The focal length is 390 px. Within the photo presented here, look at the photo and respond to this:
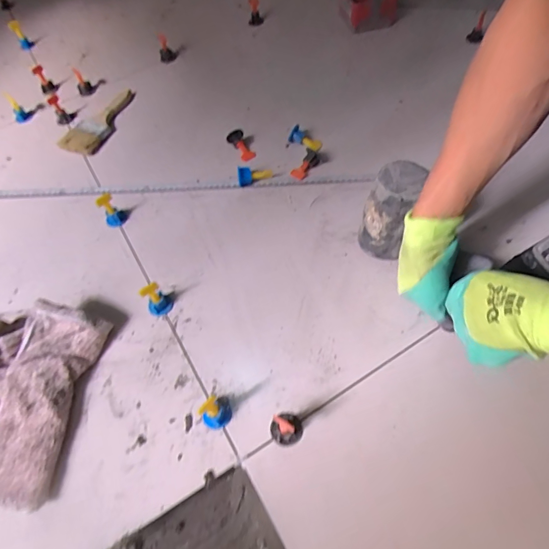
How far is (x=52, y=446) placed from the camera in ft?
1.402

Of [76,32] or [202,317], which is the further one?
[76,32]

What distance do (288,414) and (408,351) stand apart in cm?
16.5

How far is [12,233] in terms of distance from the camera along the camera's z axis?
1.966ft

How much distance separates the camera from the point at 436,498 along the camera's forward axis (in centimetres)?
39.4

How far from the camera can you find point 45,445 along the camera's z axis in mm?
424

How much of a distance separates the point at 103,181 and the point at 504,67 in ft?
1.897

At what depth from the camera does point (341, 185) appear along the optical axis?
2.030 feet

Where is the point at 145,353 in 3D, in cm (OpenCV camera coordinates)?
(-16.5, 10.1, 49.4)

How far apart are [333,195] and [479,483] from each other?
417 mm

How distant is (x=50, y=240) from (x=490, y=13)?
90.9cm

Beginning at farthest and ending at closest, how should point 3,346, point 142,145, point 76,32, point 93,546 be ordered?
1. point 76,32
2. point 142,145
3. point 3,346
4. point 93,546

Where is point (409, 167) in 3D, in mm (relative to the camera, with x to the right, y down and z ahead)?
(163, -130, 467)

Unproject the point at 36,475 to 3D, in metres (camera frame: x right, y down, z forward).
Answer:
(-0.252, 0.213, 0.409)

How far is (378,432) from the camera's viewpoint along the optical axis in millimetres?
429

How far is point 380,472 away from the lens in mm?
409

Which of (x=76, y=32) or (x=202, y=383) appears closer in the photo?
(x=202, y=383)

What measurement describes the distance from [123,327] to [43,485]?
19.2 centimetres

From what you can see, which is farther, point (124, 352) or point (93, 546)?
point (124, 352)

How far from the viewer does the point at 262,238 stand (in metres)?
0.587

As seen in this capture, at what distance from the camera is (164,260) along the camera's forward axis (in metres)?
0.574

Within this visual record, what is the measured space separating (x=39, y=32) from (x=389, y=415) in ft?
3.136

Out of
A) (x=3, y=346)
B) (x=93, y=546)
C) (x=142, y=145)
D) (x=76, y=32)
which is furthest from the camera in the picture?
(x=76, y=32)
